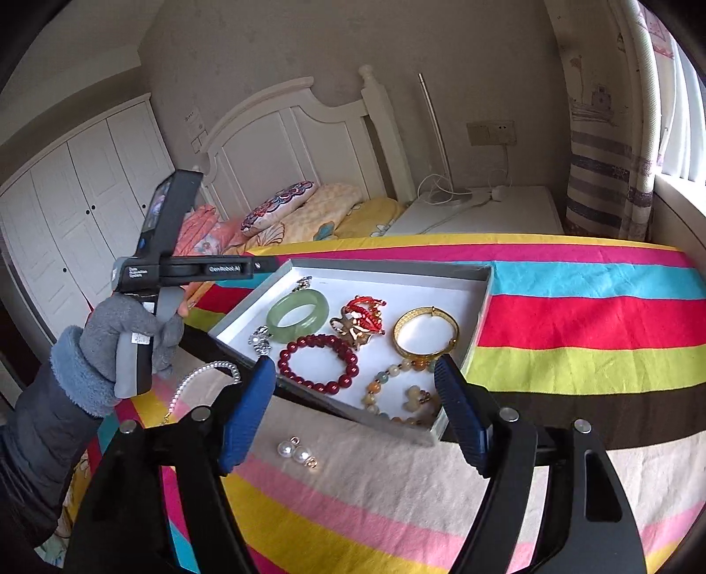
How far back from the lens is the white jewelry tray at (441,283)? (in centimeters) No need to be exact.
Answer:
28 cm
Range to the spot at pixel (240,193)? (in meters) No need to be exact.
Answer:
1.55 m
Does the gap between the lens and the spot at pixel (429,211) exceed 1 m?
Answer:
no
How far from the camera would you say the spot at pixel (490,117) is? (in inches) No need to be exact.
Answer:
28 in
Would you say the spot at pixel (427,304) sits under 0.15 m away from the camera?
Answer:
no
